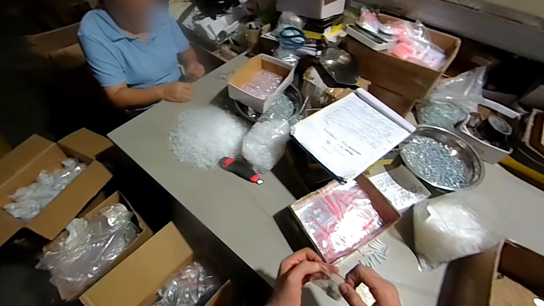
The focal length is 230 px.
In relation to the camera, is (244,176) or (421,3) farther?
(421,3)

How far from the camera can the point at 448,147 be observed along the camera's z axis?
0.81m

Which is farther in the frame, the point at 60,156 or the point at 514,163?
the point at 60,156

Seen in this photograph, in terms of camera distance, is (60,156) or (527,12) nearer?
(527,12)

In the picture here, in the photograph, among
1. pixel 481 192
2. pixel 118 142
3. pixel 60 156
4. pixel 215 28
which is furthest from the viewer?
pixel 215 28

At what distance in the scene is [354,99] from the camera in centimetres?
74.6

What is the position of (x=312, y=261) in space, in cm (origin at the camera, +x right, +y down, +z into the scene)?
(7.4, 20.0, 43.4)

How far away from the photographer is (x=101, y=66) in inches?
35.34

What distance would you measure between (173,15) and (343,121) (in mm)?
1203

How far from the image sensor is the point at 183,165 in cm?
76.2

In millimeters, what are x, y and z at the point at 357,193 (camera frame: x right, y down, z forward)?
(248, 118, 684)

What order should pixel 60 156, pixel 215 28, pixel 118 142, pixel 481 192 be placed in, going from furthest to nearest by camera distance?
1. pixel 215 28
2. pixel 60 156
3. pixel 118 142
4. pixel 481 192

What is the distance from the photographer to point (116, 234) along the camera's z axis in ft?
2.91

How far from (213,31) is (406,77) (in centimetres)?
95.7

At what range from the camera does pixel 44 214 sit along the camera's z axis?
814 mm

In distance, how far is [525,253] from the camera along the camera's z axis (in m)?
0.55

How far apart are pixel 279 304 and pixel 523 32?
1.14 meters

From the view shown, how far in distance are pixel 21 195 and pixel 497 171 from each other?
1.74 m

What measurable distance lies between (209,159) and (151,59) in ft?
2.00

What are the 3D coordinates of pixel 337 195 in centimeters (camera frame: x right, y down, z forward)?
(18.9, 12.3, 67.3)

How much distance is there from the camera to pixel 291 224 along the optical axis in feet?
2.13

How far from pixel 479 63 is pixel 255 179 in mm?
1005

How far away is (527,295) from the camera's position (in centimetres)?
59.1
